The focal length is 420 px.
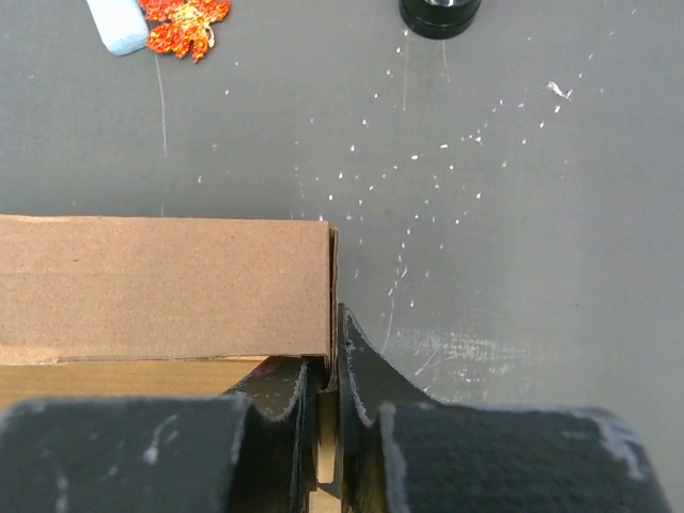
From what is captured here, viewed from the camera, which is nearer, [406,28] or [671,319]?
[671,319]

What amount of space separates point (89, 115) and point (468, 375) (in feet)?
0.751

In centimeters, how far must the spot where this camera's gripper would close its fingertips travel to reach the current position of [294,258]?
4.3

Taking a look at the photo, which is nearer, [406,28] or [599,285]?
[599,285]

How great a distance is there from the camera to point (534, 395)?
0.190 m

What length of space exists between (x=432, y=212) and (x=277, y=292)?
4.67 inches

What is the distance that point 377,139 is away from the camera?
0.685 feet

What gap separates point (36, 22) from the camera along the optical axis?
0.729 feet

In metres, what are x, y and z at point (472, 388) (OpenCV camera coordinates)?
(0.060, 0.059, 0.191)

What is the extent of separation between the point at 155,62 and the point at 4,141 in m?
0.087

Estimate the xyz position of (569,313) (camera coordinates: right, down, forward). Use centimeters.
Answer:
(10.6, 2.5, 19.5)

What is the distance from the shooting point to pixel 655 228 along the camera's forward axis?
200mm

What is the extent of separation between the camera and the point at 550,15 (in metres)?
0.217

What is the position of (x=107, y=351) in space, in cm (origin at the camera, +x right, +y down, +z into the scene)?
(-5.3, 2.1, 9.4)

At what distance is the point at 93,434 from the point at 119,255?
0.089 metres

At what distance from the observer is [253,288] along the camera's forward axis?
4.17 inches

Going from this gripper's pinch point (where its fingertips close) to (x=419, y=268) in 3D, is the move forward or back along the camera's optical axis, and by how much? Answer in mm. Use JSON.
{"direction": "forward", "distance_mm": 50}

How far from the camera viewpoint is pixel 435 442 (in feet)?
0.103

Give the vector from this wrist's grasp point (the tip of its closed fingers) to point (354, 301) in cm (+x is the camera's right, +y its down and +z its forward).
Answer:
(0.9, 0.0, 4.9)

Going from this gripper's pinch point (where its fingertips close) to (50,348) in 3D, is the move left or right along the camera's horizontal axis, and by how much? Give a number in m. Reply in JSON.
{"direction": "left", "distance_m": 0.062}

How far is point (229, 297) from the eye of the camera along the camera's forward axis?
0.341 ft

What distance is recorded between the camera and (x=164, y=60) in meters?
0.218

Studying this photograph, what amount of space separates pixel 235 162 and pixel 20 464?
19.2 centimetres

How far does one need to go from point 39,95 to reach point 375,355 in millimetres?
230
